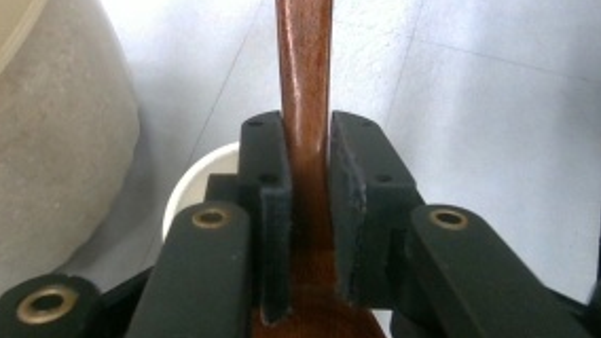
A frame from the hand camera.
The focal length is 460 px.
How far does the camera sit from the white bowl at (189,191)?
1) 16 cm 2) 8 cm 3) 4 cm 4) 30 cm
1) 16 cm

